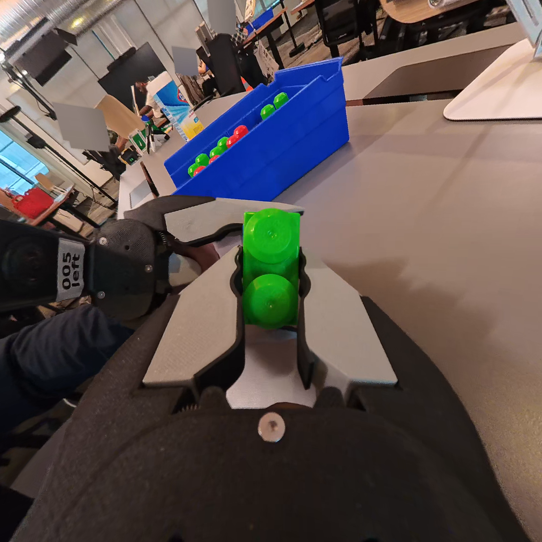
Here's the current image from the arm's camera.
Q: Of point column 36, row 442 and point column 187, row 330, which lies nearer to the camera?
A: point column 187, row 330
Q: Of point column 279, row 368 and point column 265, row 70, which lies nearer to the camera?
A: point column 279, row 368
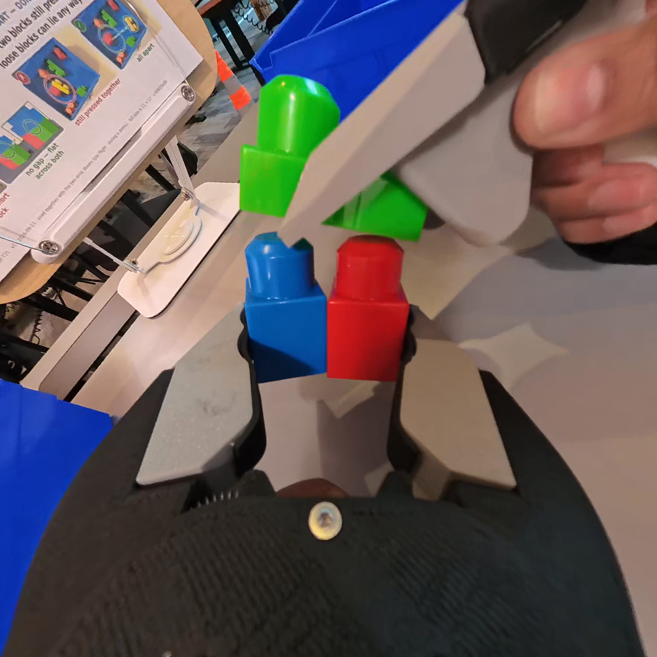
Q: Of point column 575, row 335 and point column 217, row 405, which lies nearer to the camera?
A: point column 217, row 405
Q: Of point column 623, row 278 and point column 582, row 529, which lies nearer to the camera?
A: point column 582, row 529
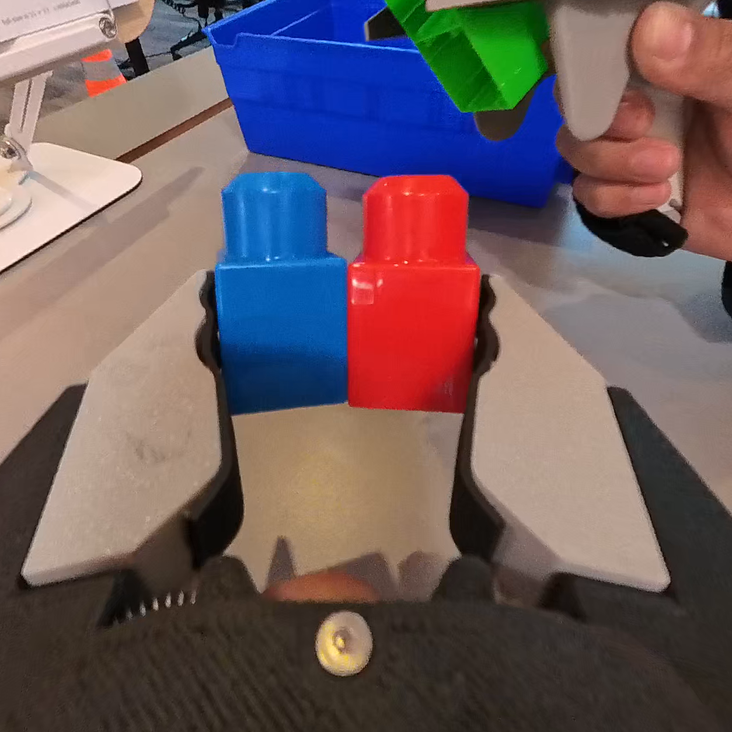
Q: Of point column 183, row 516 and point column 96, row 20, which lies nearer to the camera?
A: point column 183, row 516
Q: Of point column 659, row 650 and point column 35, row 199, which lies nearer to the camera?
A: point column 659, row 650
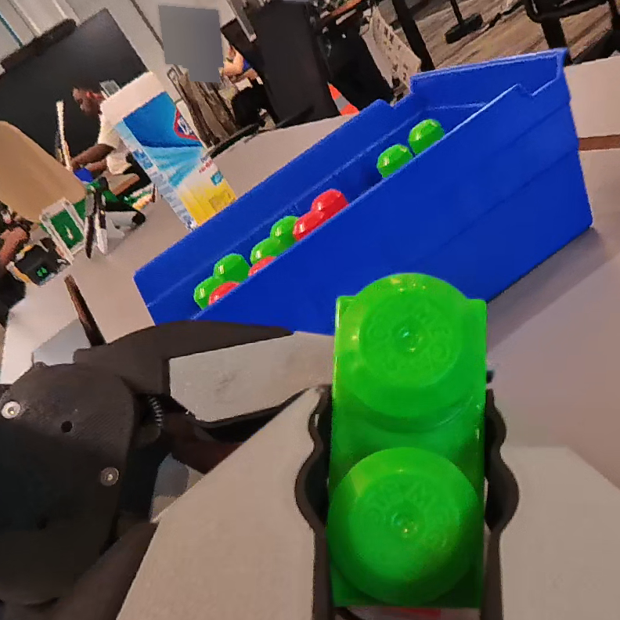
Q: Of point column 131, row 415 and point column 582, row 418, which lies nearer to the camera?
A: point column 131, row 415
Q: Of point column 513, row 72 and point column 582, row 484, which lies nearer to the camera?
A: point column 582, row 484
